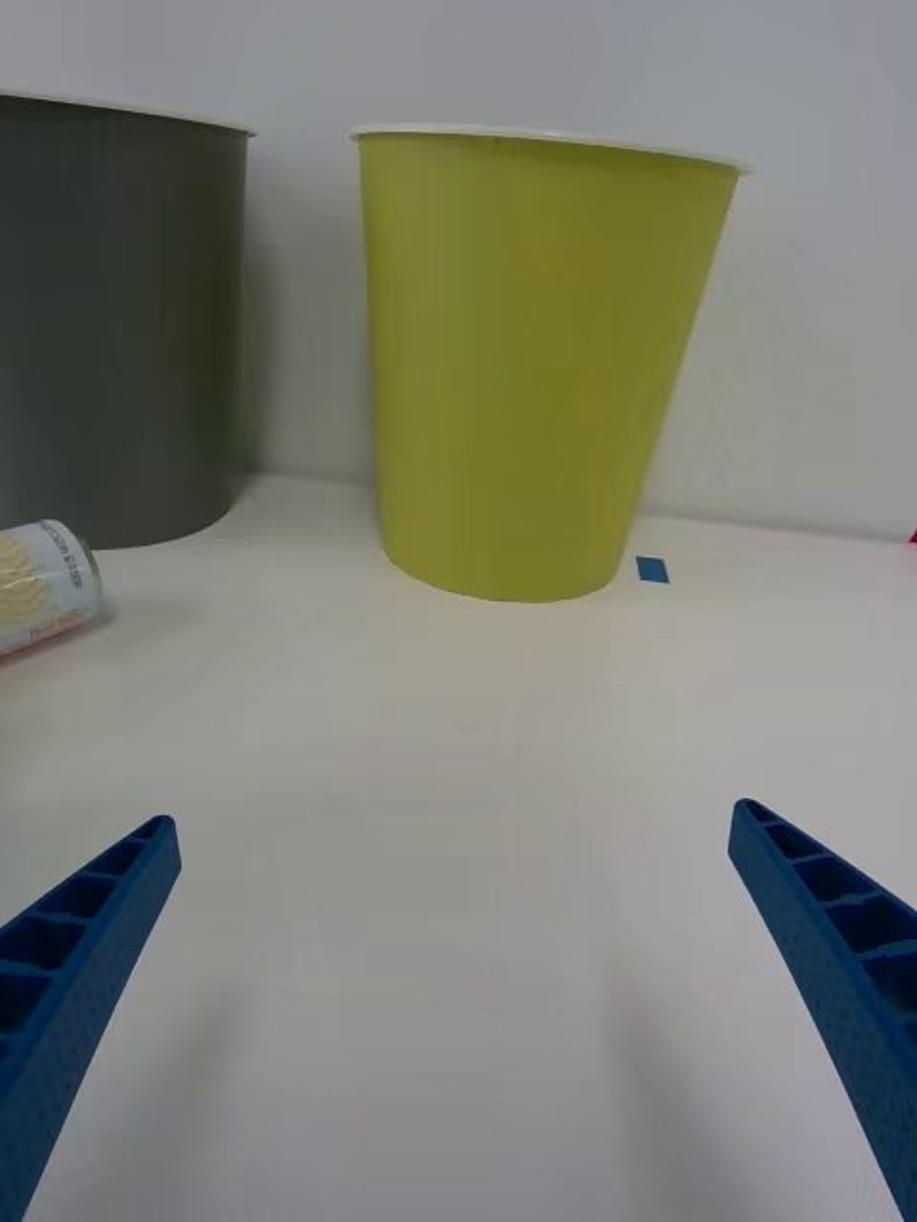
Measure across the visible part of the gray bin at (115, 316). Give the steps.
Actual span ≈ 22.6 cm
Opposite edges: (124, 111), (124, 547)
Span in the image = 547 - 111 = 436 px
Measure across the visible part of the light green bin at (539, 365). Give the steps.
Actual span ≈ 22.8 cm
Opposite edges: (513, 603), (548, 138)
Span in the image = sqrt((548 - 513)^2 + (603 - 138)^2) = 466 px
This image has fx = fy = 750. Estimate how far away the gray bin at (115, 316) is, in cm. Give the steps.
Depth = focal length * actual span / span in the image = 750 * 22.6 / 436 = 38.9 cm
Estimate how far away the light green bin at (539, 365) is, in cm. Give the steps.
Depth = focal length * actual span / span in the image = 750 * 22.8 / 466 = 36.7 cm
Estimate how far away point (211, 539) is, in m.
0.476
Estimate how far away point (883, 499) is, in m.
0.573
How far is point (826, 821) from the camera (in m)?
0.295
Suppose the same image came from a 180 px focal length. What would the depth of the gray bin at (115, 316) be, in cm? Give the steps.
Depth = focal length * actual span / span in the image = 180 * 22.6 / 436 = 9.3 cm
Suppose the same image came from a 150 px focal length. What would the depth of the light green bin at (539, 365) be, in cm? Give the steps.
Depth = focal length * actual span / span in the image = 150 * 22.8 / 466 = 7.3 cm
